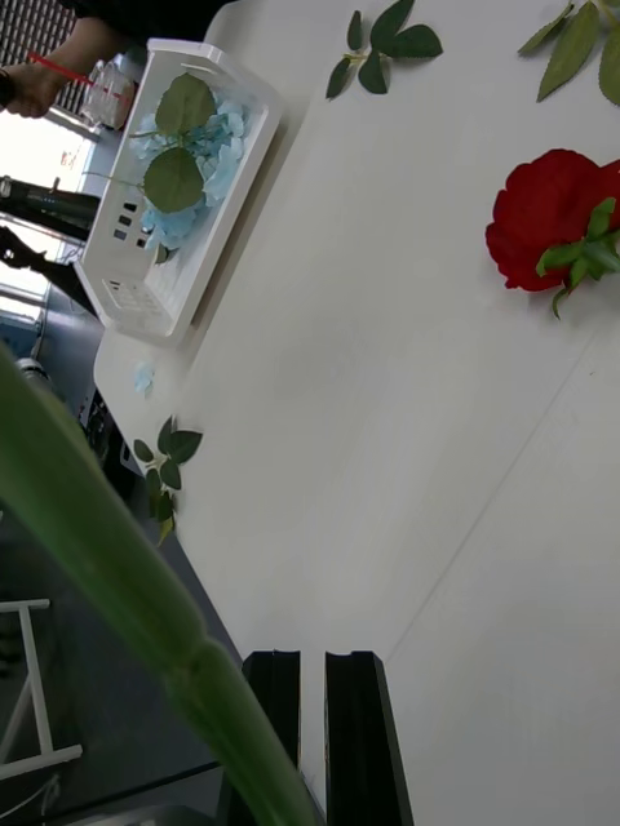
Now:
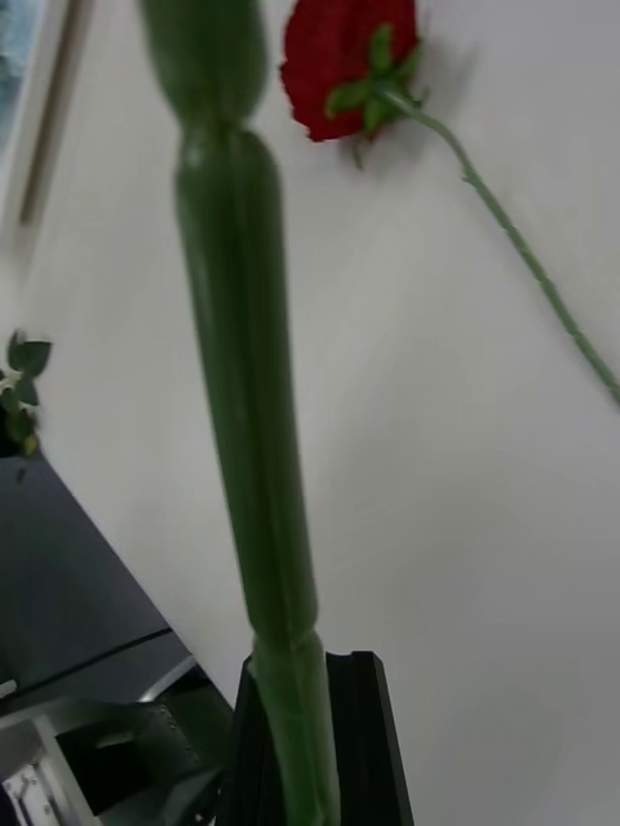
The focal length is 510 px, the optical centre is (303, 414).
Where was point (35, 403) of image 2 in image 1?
[178, 487]
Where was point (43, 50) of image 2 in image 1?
[240, 189]
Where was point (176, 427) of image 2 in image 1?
[323, 537]
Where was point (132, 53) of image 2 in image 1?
[319, 194]
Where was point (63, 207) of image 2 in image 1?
[233, 315]
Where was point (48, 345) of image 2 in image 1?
[199, 435]
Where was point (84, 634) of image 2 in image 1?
[155, 712]
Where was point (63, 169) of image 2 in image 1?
[238, 283]
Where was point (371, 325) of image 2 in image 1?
[558, 471]
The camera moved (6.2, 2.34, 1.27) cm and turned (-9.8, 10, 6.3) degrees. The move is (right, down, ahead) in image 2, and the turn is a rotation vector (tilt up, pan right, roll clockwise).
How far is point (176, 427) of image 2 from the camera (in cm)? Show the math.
Match in image 1: (323, 537)
Lens distortion: small
Corrected for the turn = (323, 537) rotated by (9.8, -10, -6.3) degrees = (243, 450)
Parallax in x = 243 - 176 = 67 px
Pixels from centre = 243 - 303 = -60 px
Depth = (focal length · move right - pixels from centre · move ahead) / parallax = (510 · 6.2 - (-60) · 1.27) / 67 = (3162 - (-76.2)) / 67 = 3238.2 / 67 = 48.3 cm
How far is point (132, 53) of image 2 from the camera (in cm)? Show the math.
Match in image 1: (319, 194)
Lens distortion: too large to triangulate
Estimated depth ≈ 50.7 cm
